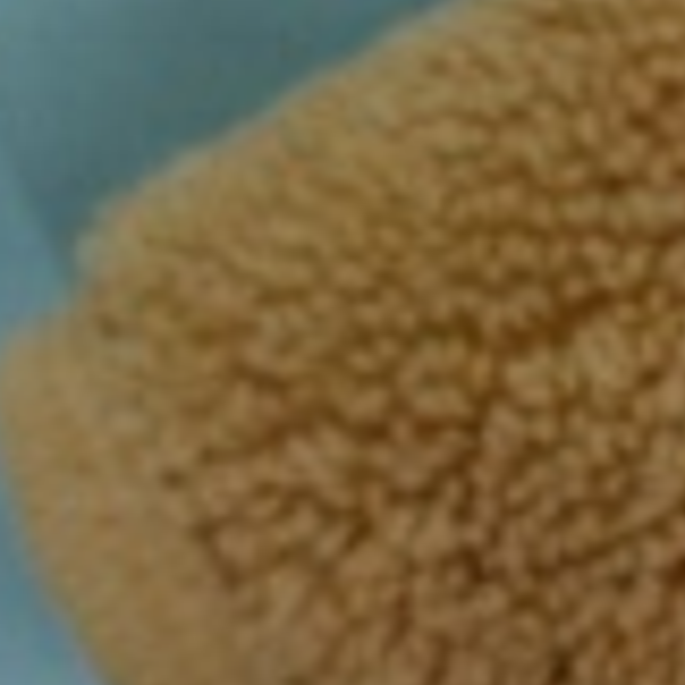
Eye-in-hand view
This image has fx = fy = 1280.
How far does the surface at <342, 630> lie from the point of view of this shot?
Options: 6.0cm | 9.3cm
6.0cm
how far away is the surface at <435, 274> from the camera in this shot
Options: 3.0cm | 1.5cm | 12.1cm | 6.0cm
6.0cm
For this image, determine the depth of the surface at <173, 224>.
Options: 30.3cm | 65.0cm | 6.6cm | 14.1cm
6.6cm
Give me the depth of the surface at <164, 469>.
Options: 10.6cm | 6.2cm | 18.0cm | 30.8cm
6.2cm
